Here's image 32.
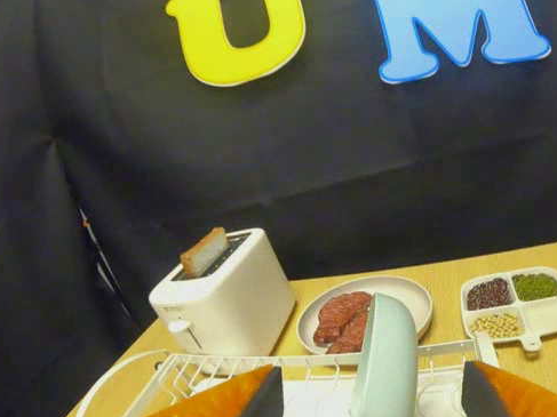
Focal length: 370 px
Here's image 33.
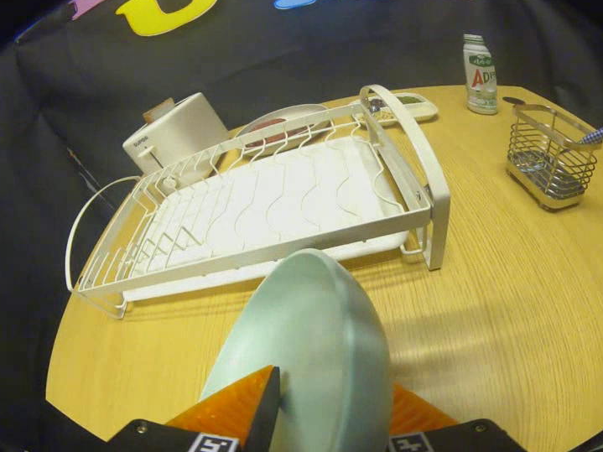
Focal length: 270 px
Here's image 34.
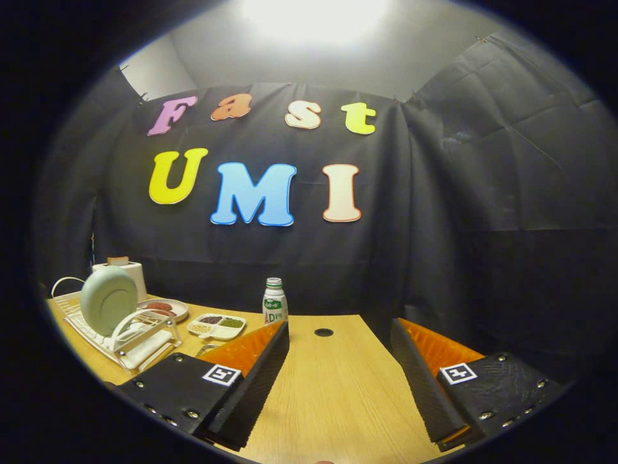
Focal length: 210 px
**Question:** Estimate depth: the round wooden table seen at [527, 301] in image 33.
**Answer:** Somewhere near 16.1 cm.

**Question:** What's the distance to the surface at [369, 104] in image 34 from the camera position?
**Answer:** I'd say 101.6 cm.

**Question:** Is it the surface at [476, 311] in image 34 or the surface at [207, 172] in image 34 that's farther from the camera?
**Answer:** The surface at [207, 172] in image 34 is the more distant one.

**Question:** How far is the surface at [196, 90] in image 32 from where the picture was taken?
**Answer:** Roughly 79.7 cm.

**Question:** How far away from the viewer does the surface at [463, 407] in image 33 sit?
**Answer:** Estimated at 11.9 cm.

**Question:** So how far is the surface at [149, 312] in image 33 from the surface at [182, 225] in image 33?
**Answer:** Approximately 16.1 cm.

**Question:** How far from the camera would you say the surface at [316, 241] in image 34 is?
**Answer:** Estimated at 90.0 cm.

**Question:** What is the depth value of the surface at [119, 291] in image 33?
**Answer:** Its depth is about 26.6 cm.

